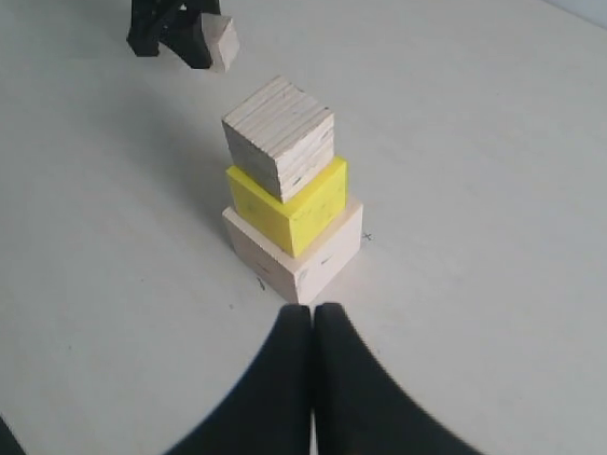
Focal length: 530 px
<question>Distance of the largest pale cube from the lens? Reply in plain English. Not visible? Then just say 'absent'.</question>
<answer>Maybe 44.4 cm.</answer>
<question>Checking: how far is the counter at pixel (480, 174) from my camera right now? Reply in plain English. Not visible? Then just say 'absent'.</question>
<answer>Somewhere near 52.3 cm.</answer>
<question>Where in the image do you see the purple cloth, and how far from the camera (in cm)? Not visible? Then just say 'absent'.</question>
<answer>absent</answer>
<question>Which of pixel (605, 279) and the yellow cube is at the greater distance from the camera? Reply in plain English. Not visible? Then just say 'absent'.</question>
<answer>That would be pixel (605, 279).</answer>
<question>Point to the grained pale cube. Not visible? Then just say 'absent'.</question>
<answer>(277, 136)</answer>
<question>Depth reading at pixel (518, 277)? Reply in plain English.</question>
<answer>Maybe 46.7 cm.</answer>
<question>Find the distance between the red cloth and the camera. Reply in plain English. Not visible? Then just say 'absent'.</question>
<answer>absent</answer>
